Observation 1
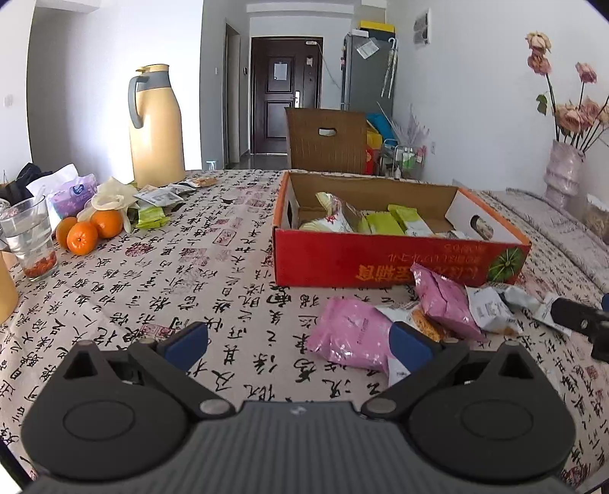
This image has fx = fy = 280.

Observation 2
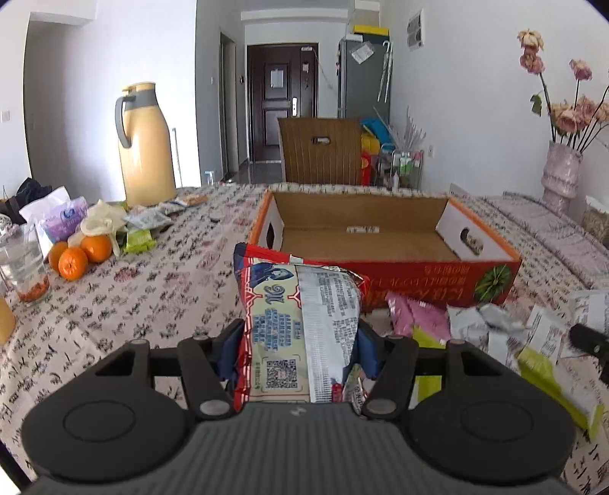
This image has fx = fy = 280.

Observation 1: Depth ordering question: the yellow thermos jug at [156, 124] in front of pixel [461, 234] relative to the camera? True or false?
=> false
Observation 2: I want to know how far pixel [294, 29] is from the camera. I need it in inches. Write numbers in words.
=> one hundred thirty-nine inches
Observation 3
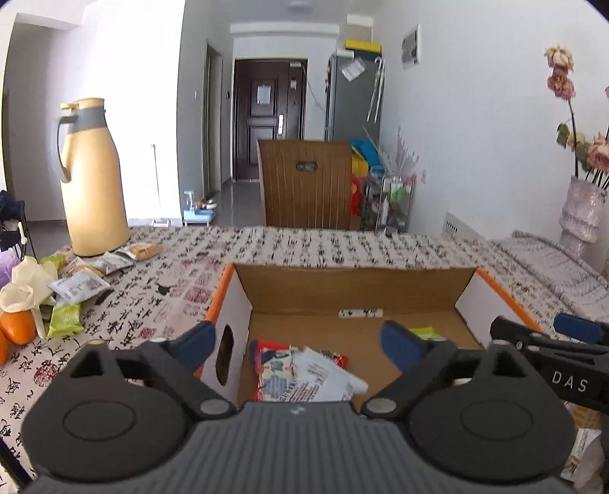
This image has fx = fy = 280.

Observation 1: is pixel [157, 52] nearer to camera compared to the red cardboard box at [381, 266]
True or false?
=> false
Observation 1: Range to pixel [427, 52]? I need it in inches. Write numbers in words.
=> sixty-five inches
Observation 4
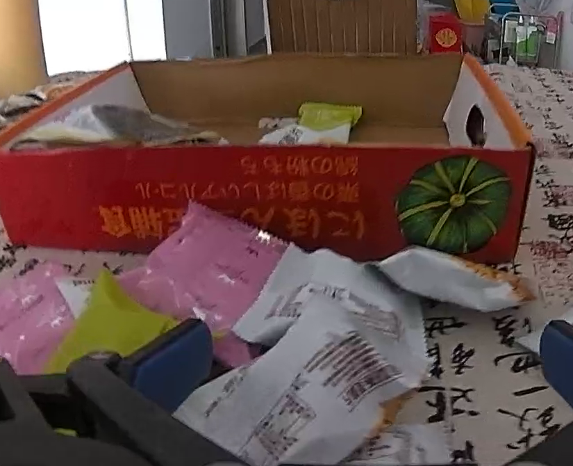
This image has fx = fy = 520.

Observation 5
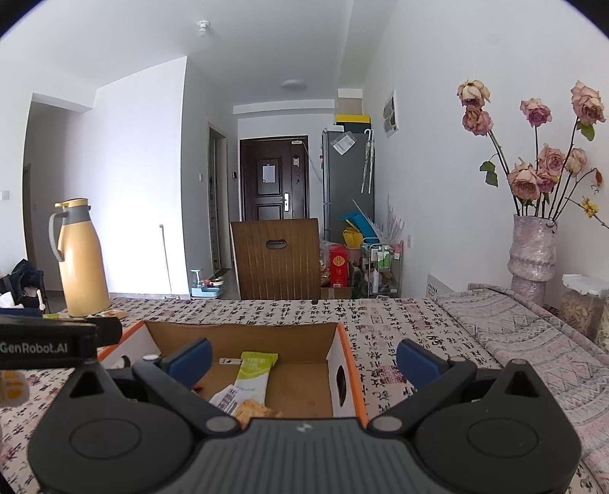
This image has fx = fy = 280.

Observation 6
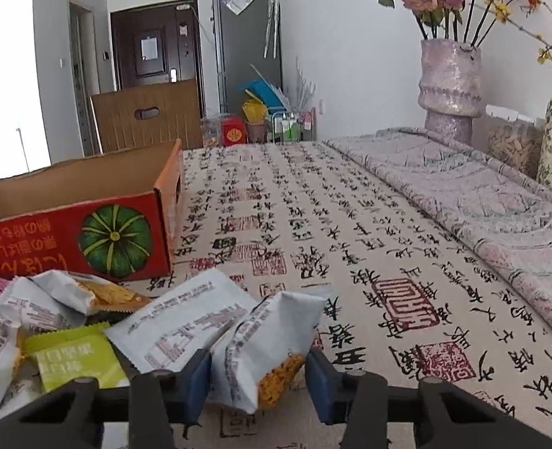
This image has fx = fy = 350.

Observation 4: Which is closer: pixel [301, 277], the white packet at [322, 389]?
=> the white packet at [322, 389]
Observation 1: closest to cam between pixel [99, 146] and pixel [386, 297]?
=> pixel [386, 297]
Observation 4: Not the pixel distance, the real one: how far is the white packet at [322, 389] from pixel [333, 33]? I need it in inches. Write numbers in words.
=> forty-six inches
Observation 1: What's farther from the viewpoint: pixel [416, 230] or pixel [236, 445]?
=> pixel [416, 230]
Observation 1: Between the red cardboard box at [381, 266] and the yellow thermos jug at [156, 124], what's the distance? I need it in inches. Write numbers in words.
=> twenty-three inches
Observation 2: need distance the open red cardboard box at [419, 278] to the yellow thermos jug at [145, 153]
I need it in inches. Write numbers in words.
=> twenty-four inches
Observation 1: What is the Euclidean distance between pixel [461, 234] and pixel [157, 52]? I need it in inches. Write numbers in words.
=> one hundred twenty inches
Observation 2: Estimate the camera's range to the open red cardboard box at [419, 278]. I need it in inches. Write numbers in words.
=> eleven inches
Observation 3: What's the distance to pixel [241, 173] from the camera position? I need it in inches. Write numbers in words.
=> one hundred seventy-six inches
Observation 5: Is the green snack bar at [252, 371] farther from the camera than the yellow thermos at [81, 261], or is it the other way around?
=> the yellow thermos
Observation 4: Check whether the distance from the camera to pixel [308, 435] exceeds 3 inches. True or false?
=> true
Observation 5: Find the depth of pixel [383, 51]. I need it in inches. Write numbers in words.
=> seventy-five inches
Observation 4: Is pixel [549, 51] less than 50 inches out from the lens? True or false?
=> false
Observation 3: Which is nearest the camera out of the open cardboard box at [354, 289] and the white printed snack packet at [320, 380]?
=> the white printed snack packet
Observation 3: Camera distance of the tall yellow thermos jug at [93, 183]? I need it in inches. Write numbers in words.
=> sixteen inches
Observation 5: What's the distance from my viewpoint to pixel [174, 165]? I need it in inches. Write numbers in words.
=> ninety-seven inches
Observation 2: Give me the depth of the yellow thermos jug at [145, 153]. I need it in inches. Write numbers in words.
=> twenty-two inches
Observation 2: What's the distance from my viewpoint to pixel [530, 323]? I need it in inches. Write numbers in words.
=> ten inches
